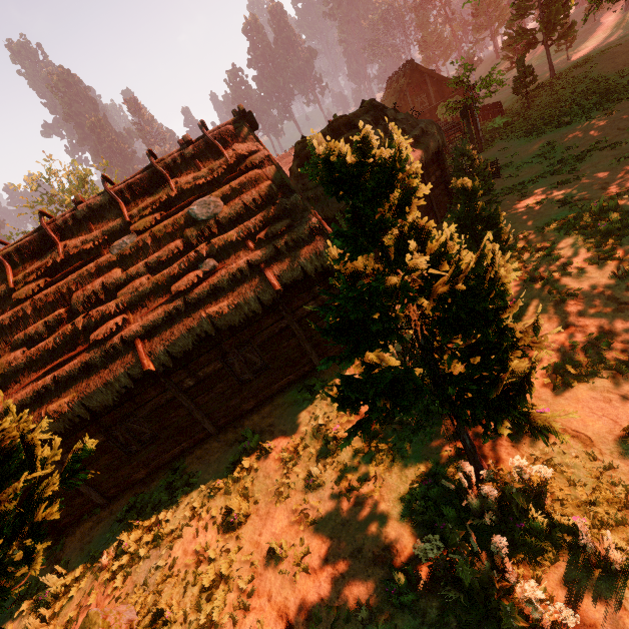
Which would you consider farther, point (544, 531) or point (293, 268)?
point (293, 268)

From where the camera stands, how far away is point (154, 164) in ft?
34.6

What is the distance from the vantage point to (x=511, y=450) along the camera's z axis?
6.05 metres

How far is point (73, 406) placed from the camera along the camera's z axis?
28.0 ft

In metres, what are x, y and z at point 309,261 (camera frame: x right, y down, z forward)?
(-0.13, -1.49, 9.03)

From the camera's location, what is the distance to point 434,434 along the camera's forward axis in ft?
23.3

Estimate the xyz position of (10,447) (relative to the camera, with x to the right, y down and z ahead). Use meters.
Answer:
(-4.09, 1.78, 4.34)

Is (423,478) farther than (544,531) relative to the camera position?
Yes

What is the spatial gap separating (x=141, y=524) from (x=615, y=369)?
465 inches

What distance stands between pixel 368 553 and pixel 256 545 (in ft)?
8.30

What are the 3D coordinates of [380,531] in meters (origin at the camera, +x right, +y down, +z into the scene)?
(1.22, 4.03, 5.96)

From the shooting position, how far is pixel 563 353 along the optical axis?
7.23 m

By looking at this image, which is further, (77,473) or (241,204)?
(241,204)

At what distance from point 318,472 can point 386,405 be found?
3825 mm

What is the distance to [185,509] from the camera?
838 cm

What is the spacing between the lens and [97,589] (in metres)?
7.58

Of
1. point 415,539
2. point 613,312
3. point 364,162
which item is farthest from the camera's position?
point 613,312

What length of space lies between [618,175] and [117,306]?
18534 millimetres

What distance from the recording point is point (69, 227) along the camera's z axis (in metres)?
10.5

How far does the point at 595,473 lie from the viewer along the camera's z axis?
5.11 m

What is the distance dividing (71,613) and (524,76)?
116ft

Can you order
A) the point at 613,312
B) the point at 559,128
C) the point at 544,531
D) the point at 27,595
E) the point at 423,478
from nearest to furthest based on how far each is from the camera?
the point at 544,531
the point at 423,478
the point at 613,312
the point at 27,595
the point at 559,128

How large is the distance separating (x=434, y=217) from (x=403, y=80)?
74.5 ft
